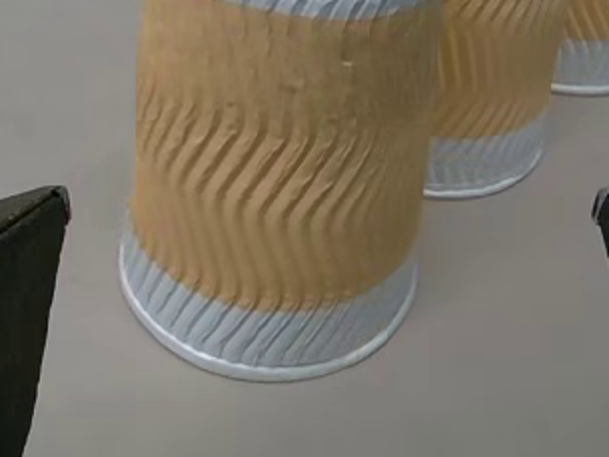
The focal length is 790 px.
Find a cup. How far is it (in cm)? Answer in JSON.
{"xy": [292, 8], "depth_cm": 12.4}
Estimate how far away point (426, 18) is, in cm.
13.7
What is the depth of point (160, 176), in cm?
15.3
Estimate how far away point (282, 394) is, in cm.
15.7
